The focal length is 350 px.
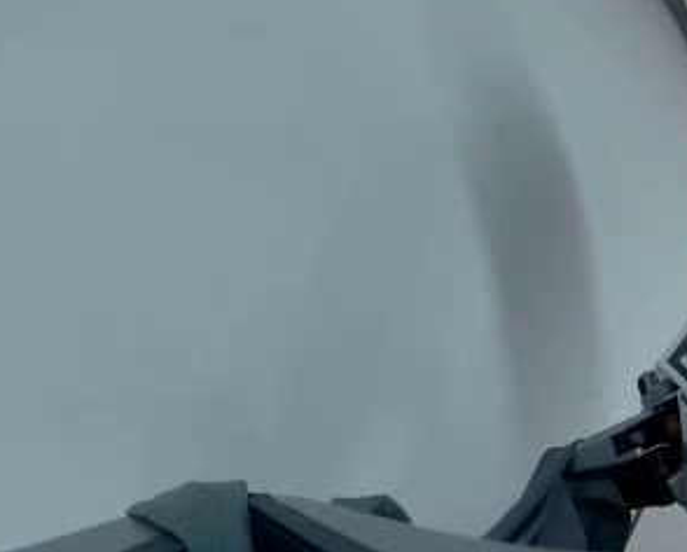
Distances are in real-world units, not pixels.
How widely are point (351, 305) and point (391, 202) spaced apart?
0.132 metres

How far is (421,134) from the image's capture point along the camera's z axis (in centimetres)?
45.5

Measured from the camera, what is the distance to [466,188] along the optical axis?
19.11 inches

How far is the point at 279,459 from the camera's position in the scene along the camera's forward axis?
0.364 metres

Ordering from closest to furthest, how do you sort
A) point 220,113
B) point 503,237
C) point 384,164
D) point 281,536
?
point 281,536 < point 220,113 < point 384,164 < point 503,237

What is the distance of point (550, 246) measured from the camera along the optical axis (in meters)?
0.588

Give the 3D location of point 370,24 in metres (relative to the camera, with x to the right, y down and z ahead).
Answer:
(0.052, -0.328, 0.433)

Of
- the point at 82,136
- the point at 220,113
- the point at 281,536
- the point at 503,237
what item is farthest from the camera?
the point at 503,237

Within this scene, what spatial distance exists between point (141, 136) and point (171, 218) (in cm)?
9.5

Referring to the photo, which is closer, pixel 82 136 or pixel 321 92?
pixel 82 136

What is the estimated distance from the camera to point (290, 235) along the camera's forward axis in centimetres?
38.0

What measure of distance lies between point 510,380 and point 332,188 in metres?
0.397

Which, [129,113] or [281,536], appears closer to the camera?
[281,536]

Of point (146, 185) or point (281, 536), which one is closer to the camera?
point (281, 536)

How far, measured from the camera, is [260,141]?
0.371 metres

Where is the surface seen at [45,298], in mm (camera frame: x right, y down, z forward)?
(-288, 16, 265)

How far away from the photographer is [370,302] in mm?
415

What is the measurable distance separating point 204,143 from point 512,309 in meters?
0.480

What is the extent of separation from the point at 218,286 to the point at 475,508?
53.2 centimetres

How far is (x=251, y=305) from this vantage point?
35.8cm

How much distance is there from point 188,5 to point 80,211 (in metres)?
0.270

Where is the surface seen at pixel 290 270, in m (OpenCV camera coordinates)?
(-0.055, -0.007, 0.378)

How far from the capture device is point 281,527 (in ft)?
0.293
